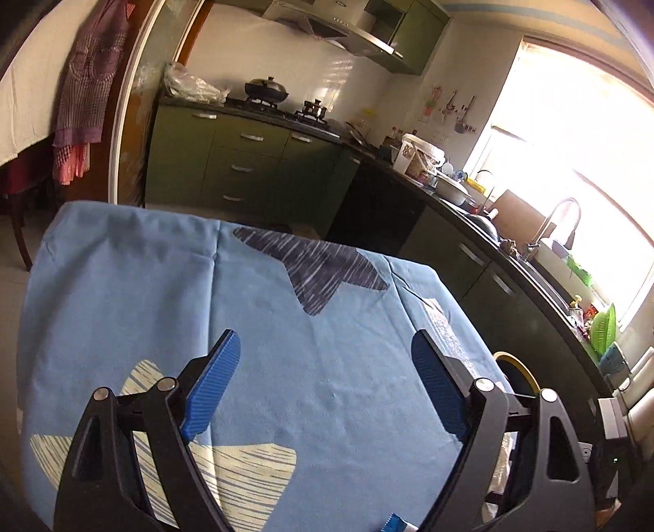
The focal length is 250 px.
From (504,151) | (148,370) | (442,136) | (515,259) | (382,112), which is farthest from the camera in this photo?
(382,112)

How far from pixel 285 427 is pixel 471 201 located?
1425 millimetres

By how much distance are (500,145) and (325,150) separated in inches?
46.68

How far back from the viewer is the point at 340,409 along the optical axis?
7.55 inches

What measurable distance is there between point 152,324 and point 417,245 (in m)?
1.042

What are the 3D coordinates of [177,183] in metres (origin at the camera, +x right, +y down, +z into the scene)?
(-0.935, -0.521, 1.316)

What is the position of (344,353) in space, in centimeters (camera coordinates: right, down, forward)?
(1.8, 8.9, 24.6)

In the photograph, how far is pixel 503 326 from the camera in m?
0.684

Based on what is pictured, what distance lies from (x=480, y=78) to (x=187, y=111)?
191.8 cm

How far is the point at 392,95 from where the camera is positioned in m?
1.771

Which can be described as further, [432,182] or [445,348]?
[432,182]

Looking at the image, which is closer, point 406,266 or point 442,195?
point 406,266

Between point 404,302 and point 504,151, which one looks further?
point 504,151

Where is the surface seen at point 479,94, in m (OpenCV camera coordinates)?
(1.039, -1.170, 1.183)

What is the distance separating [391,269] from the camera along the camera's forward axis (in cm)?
39.3

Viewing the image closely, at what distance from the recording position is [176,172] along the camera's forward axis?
127.0 cm

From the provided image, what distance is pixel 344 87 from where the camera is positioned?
1.748 m

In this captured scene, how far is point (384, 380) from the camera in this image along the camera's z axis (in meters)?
0.234

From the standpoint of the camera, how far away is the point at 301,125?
140.4 cm

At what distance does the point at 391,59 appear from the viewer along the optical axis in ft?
4.660

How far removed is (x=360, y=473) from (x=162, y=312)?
8.53 inches

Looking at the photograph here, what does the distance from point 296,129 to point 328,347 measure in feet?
4.944

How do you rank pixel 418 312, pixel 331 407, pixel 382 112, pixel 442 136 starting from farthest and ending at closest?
pixel 382 112, pixel 442 136, pixel 418 312, pixel 331 407
